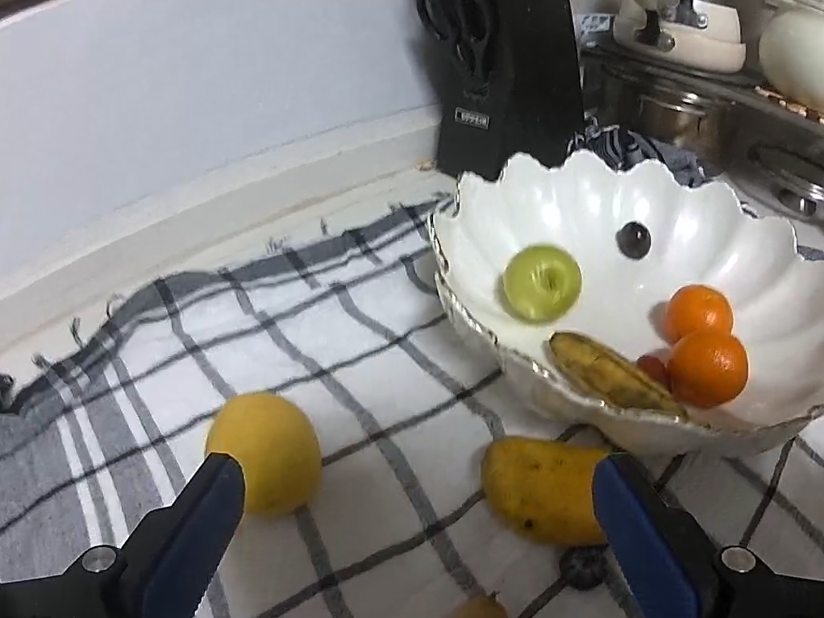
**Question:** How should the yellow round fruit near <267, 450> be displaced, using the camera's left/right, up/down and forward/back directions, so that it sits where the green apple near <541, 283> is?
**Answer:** Right 5.4 in, up 3.1 in, forward 3.5 in

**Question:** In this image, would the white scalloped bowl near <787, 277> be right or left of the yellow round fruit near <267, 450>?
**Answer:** Right

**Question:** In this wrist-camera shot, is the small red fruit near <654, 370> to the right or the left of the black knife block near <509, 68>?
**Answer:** Right

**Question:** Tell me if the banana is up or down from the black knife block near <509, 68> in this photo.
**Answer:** Down

